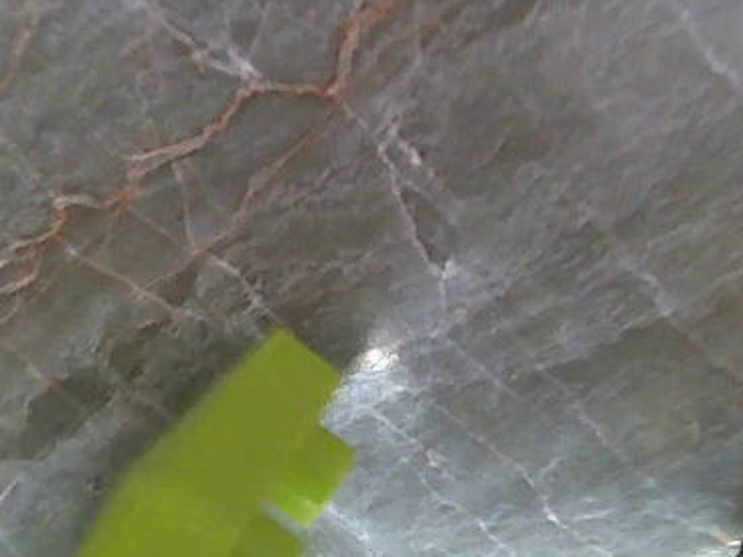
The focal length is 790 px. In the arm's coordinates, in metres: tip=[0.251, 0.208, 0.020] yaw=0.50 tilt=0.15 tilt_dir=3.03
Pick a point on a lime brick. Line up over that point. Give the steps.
Lime brick: at (179, 547)
Spot straight below the gripper: (356, 485)
Error right in the image ≈ -0.016 m
Error up in the image ≈ 0.006 m (as if seen from straight overhead; perspective puts the point's pixel below the landing spot)
Image right, in the arm's axes = (cos(yaw), sin(yaw)) = (cos(0.50), sin(0.50)) = (0.878, 0.479)
Image up, in the arm's axes = (-sin(yaw), cos(yaw)) = (-0.479, 0.878)
Move = error right · image right + error up · image up = -0.016 · (0.878, 0.479) + 0.006 · (-0.479, 0.878) = (-0.017, -0.002) m
Target = tip + move = (0.251, 0.208) + (-0.017, -0.002) = (0.234, 0.206) m
Distance to move = √((-0.017)² + (-0.002)²) = 0.017 m
Already lined up (within 0.02 m)? 0.017 < 0.02, so yes
